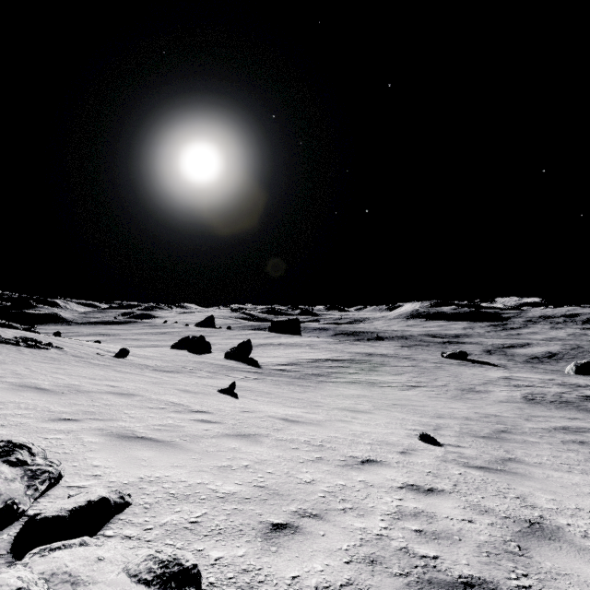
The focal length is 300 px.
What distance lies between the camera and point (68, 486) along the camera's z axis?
251 cm

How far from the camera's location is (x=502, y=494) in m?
4.08

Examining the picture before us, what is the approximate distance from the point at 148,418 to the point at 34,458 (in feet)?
10.6

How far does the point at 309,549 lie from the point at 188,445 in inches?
106

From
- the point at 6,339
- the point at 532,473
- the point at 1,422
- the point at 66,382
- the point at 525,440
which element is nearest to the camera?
the point at 1,422

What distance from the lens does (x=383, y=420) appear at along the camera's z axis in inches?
386

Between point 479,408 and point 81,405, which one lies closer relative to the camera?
point 81,405

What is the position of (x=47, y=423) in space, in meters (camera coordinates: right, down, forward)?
(-3.56, 1.85, 4.25)

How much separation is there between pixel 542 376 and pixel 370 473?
33.9 metres

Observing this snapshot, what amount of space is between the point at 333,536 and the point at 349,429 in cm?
552

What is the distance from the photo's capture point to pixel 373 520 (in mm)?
2809

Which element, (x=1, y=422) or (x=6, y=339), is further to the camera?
(x=6, y=339)

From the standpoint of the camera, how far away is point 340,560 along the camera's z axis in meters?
2.09

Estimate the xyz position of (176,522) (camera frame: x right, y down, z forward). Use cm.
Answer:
(-89, 172, 223)

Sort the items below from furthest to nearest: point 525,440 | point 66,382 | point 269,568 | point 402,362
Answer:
point 402,362, point 525,440, point 66,382, point 269,568

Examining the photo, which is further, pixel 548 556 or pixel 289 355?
pixel 289 355

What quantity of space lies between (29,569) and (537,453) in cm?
1012

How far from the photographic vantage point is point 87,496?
2170mm

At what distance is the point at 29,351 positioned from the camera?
1257 centimetres

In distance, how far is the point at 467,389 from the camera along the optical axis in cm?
1977

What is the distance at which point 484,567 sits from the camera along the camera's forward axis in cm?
230

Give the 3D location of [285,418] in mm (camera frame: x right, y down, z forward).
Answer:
(-254, 3249, 7730)

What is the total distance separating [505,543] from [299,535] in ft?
6.62
